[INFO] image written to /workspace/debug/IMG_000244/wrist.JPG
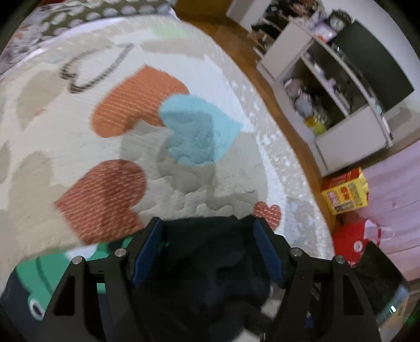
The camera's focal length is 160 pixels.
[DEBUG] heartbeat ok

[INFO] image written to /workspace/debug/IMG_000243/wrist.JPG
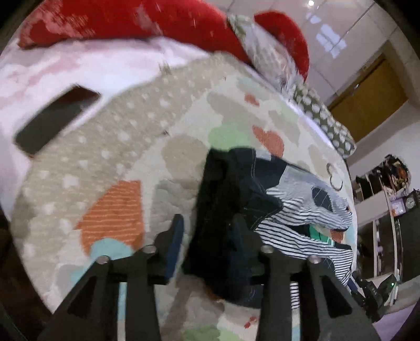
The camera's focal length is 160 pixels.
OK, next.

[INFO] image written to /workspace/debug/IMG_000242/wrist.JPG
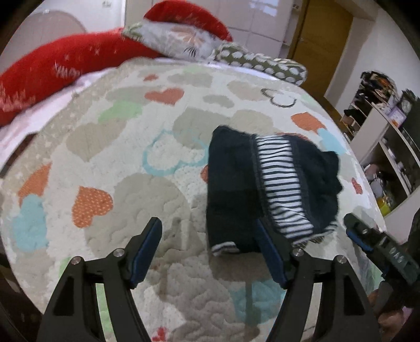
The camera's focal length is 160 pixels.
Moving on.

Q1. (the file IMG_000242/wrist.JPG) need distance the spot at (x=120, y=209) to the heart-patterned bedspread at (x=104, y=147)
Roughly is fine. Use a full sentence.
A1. distance from the spot at (x=120, y=209) to the heart-patterned bedspread at (x=104, y=147) is roughly 5in

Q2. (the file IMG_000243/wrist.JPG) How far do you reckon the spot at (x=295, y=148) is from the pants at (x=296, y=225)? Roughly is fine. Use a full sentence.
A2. A straight line from the spot at (x=295, y=148) to the pants at (x=296, y=225) would be 9in long.

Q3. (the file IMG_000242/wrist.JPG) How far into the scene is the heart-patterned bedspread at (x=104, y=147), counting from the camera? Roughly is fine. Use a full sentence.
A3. The heart-patterned bedspread at (x=104, y=147) has a depth from the camera of 8in.

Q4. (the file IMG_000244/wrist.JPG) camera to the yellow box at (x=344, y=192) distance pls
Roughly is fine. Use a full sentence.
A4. From where the picture was taken, the yellow box at (x=344, y=192) is about 32in away.

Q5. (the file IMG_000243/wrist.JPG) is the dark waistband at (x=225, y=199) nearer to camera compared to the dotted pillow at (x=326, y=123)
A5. Yes

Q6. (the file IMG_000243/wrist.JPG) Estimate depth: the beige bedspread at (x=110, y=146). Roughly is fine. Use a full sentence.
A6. The depth of the beige bedspread at (x=110, y=146) is 7in.

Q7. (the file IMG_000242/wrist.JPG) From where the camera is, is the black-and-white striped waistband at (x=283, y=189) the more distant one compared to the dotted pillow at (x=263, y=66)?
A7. No

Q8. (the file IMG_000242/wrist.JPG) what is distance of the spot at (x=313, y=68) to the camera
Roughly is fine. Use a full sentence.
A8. The range from the camera to the spot at (x=313, y=68) is 74in.

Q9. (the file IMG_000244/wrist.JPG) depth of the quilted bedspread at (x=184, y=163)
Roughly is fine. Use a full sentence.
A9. The quilted bedspread at (x=184, y=163) appears at a camera distance of 6in.

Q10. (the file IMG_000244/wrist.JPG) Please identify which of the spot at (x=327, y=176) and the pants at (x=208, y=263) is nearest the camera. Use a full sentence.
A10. Between the spot at (x=327, y=176) and the pants at (x=208, y=263), the one that comes first in depth is the pants at (x=208, y=263).

